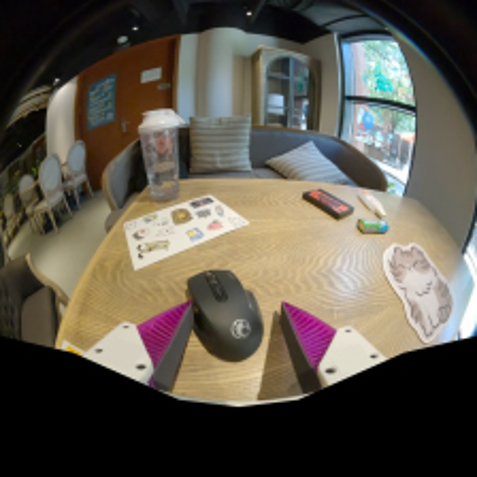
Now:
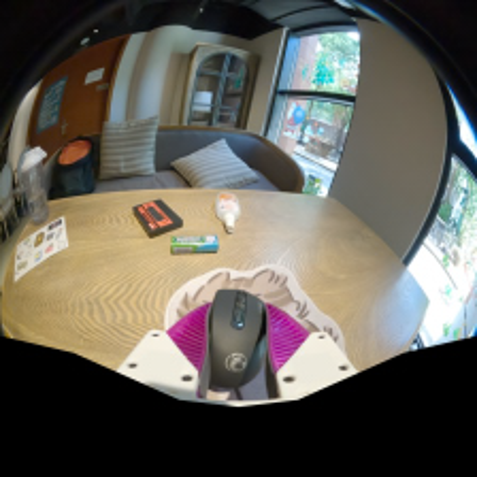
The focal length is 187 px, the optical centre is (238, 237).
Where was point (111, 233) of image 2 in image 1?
[297, 213]
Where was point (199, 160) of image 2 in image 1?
[296, 160]
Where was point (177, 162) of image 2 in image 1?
[274, 161]
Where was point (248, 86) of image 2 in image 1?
[315, 90]
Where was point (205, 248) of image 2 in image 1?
[382, 229]
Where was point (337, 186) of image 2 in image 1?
[412, 190]
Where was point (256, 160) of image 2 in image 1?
[343, 163]
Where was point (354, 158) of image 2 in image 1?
[423, 165]
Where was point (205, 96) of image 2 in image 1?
[277, 99]
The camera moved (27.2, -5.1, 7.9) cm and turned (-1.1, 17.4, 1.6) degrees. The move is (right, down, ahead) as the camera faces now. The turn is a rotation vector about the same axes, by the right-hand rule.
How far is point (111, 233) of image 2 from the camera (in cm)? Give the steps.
Same point in image 1: (297, 213)
Lens distortion: too large to triangulate
Depth ≈ 32.7 cm
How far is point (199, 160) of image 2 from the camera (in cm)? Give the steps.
Same point in image 1: (296, 160)
Lens distortion: too large to triangulate
Depth ≈ 113.3 cm
